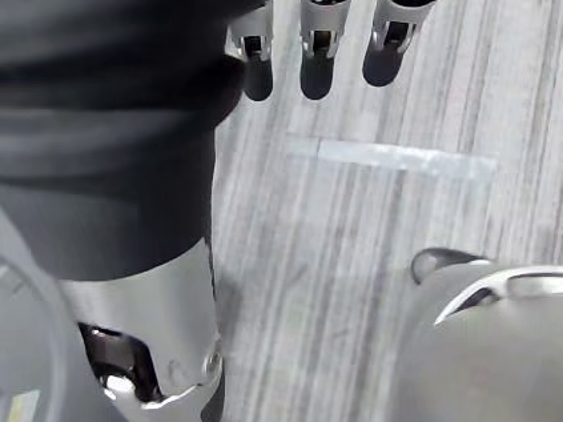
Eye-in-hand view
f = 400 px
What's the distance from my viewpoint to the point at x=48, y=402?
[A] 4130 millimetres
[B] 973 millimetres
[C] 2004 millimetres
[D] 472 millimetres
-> [D]
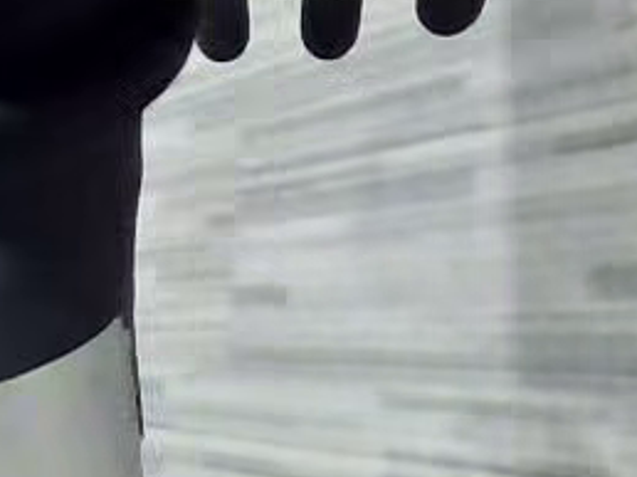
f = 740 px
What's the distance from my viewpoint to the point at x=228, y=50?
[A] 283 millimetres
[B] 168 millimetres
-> [B]
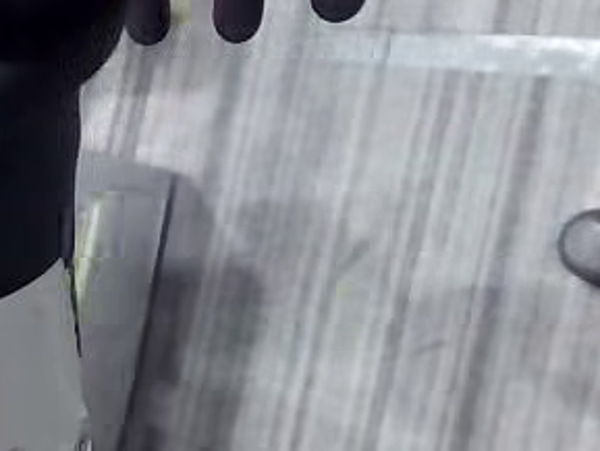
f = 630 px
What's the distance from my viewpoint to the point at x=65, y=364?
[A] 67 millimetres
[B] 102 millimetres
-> [A]
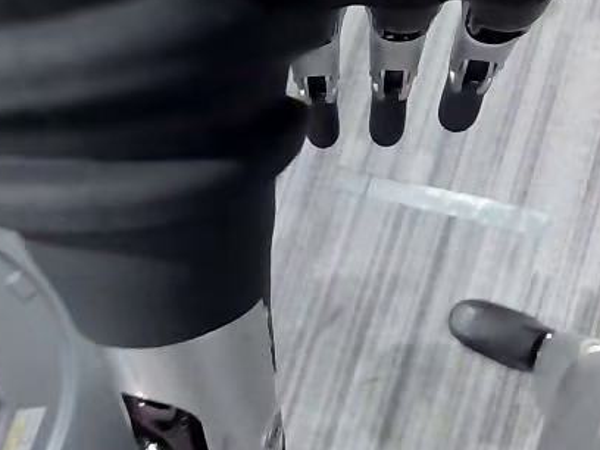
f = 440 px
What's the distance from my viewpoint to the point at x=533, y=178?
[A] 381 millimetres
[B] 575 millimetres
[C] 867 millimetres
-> [B]
